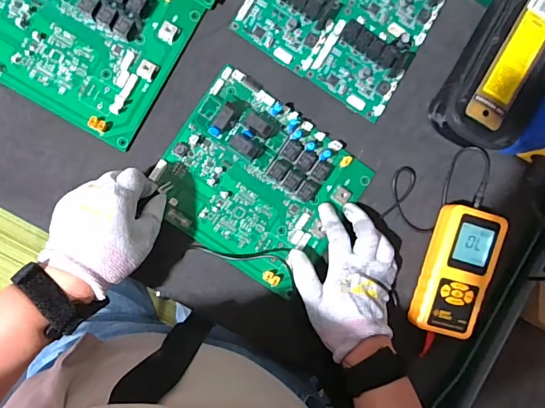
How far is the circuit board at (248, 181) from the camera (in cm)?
44.0
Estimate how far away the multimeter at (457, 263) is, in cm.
46.6
